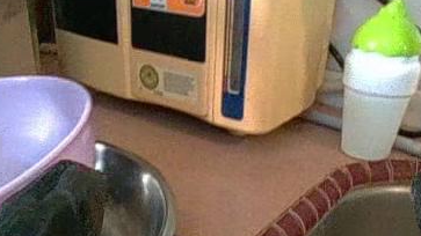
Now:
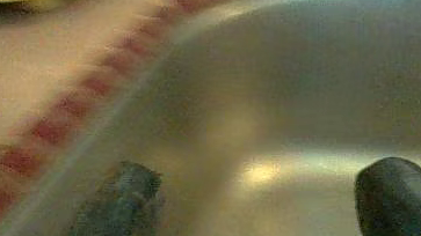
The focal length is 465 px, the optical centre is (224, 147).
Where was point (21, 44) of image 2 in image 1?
[222, 163]
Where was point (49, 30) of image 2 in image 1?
[244, 157]
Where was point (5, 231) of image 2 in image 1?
out of view
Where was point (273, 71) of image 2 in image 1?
out of view
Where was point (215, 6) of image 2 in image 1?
[379, 181]
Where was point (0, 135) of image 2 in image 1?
out of view
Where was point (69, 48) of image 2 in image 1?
[263, 181]
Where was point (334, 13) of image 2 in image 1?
out of view
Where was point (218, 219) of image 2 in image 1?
out of view
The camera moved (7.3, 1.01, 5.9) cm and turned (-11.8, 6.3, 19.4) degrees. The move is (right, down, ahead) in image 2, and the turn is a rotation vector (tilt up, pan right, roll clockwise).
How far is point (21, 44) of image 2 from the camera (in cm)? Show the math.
In image 1: (222, 163)
Lens distortion: small
Corrected for the turn = (222, 163) rotated by (11.8, -6.3, -19.4) degrees = (160, 77)
Parallax in x = 160 − 21 = 139 px
Pixels from centre = 160 − 224 = -64 px
Depth = (focal length × move right − pixels from centre × move ahead) / parallax = (465 × 7.3 − (-64) × 5.9) / 139 = (3394.5 − (-377.6)) / 139 = 3772.1 / 139 = 27.1 cm
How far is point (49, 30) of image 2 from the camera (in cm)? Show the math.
In image 1: (244, 157)
Lens distortion: small
Corrected for the turn = (244, 157) rotated by (11.8, -6.3, -19.4) degrees = (179, 63)
Parallax in x = 179 − 49 = 130 px
Pixels from centre = 179 − 224 = -45 px
Depth = (focal length × move right − pixels from centre × move ahead) / parallax = (465 × 7.3 − (-45) × 5.9) / 130 = (3394.5 − (-265.5)) / 130 = 3660 / 130 = 28.2 cm
